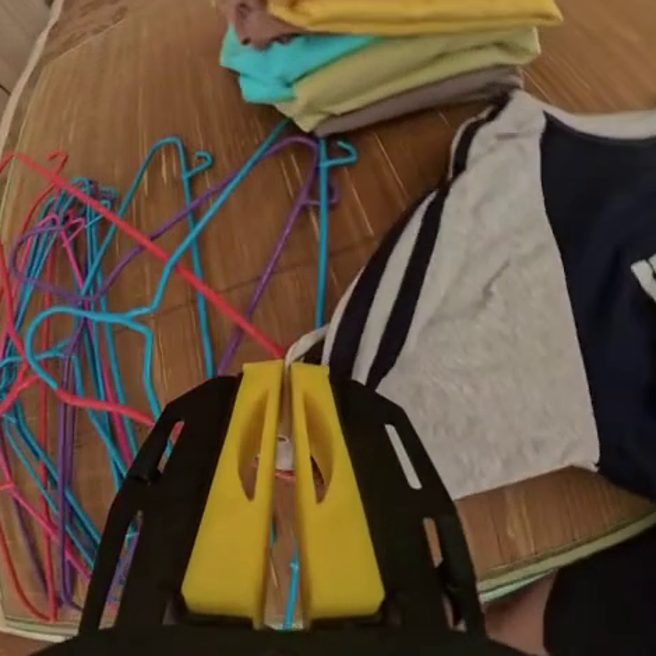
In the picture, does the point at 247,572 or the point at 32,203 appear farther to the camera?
the point at 32,203

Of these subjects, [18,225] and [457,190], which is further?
[18,225]

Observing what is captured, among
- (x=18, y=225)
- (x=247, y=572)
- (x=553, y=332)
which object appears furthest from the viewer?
(x=18, y=225)

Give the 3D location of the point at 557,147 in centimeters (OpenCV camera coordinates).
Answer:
(21.6, -17.1, 31.6)

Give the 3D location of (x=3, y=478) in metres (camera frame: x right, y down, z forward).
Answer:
(-0.344, 0.154, 0.305)

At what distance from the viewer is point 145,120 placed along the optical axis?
43.7 cm

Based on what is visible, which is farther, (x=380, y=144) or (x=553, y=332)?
(x=380, y=144)

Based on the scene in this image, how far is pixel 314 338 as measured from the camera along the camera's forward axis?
0.28 metres

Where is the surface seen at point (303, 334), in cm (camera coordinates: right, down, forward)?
(-1.9, 0.4, 30.2)

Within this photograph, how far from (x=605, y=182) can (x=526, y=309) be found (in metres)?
0.16

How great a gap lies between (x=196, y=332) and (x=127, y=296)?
0.09 meters

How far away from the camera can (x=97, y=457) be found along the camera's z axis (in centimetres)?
28.9

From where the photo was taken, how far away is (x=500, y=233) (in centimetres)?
28.6

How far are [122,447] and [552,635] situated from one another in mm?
455

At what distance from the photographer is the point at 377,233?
1.062ft

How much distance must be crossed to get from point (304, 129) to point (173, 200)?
0.15m

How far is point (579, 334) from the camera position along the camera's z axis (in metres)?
0.25

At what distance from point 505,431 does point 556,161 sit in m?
0.25

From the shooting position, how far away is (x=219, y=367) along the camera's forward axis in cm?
29.3

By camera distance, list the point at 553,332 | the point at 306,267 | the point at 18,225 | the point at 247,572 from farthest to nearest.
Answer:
the point at 18,225
the point at 306,267
the point at 553,332
the point at 247,572

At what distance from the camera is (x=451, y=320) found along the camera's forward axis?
0.883ft

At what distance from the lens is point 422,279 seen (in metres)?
0.27

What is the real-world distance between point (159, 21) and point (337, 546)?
82.4cm
